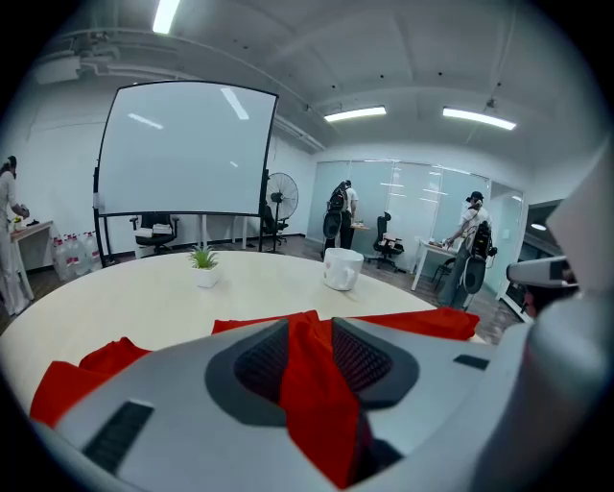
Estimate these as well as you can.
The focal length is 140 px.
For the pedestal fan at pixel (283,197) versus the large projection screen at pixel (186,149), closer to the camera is the large projection screen.
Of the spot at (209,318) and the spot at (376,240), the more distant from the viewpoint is the spot at (376,240).
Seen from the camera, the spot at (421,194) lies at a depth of 2.5 m.
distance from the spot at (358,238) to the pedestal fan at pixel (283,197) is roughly 2.2 m
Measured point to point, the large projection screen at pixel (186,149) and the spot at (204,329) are 1.0 m apart.
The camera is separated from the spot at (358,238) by 3.5 m.
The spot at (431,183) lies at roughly 2.3 m from the camera.
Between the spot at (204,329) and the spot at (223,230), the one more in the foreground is the spot at (204,329).
